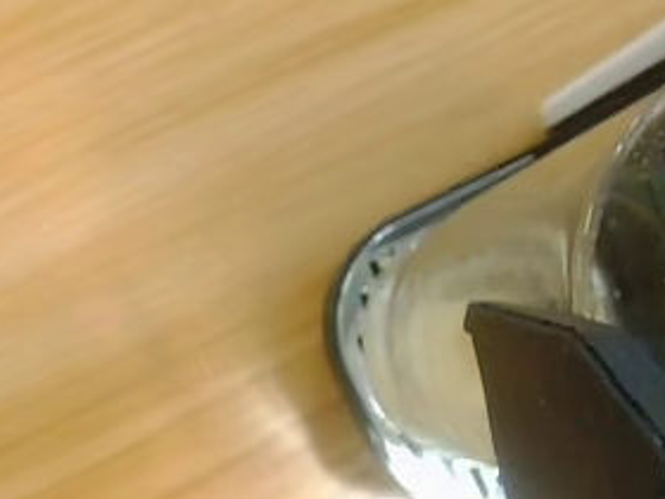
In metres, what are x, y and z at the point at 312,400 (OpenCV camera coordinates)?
(-0.005, 0.043, 0.200)

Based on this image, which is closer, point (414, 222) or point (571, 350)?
point (571, 350)

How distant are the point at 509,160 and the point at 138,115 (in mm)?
111

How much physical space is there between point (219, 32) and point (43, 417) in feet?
0.390

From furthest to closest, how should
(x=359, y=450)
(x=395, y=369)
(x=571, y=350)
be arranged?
(x=359, y=450)
(x=395, y=369)
(x=571, y=350)

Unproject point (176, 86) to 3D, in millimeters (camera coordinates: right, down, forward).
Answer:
(-44, -45, 205)

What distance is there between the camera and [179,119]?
20.4cm

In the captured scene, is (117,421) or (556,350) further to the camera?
(117,421)

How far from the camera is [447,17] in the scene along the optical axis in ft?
0.784

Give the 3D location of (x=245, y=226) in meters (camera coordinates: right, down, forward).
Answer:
(-0.025, -0.007, 0.204)

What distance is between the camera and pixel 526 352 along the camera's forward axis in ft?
0.370

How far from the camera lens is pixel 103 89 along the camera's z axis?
0.198 m

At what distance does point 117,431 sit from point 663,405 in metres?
0.135

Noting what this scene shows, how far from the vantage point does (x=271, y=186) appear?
20.9 centimetres

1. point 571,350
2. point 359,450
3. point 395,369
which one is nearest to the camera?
point 571,350

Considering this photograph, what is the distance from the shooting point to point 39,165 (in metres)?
0.187

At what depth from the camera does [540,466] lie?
0.346 ft

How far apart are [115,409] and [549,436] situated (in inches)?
4.66

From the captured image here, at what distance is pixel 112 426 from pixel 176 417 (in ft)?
0.059

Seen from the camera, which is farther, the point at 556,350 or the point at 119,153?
the point at 119,153

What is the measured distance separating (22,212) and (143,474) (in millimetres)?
78

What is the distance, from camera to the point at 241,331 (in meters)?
0.197

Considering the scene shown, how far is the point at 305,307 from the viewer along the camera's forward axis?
20.5 cm
